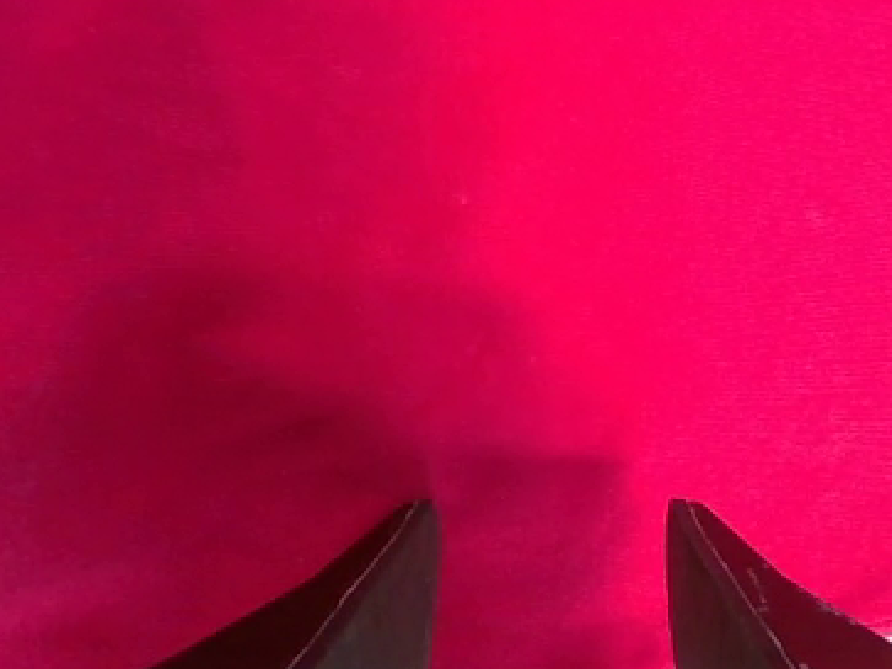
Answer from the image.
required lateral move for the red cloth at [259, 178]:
left
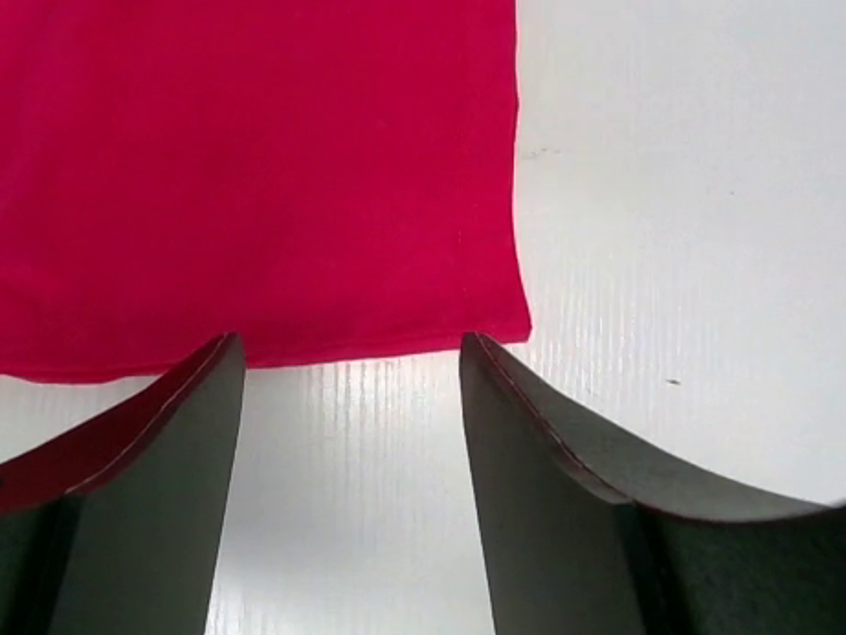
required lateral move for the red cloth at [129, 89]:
left
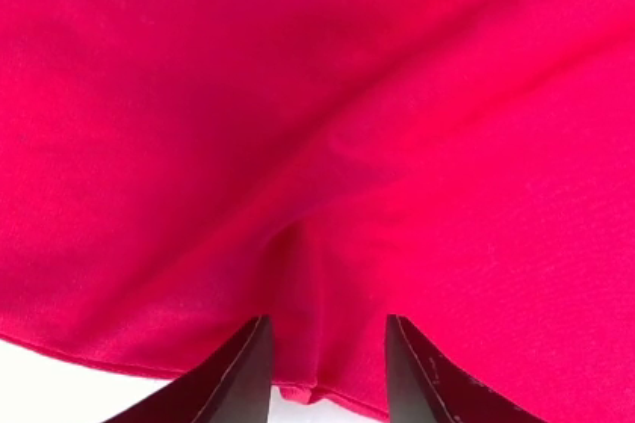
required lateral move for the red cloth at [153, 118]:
left
